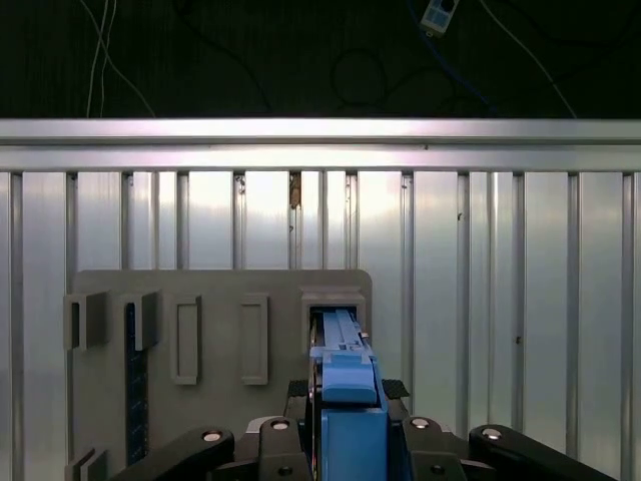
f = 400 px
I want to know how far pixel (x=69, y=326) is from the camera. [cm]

roughly 25.2 centimeters

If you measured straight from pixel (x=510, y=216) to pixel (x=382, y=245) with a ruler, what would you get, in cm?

roughly 9.4 centimeters

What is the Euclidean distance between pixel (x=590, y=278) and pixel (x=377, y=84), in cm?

roughly 94.4 centimeters

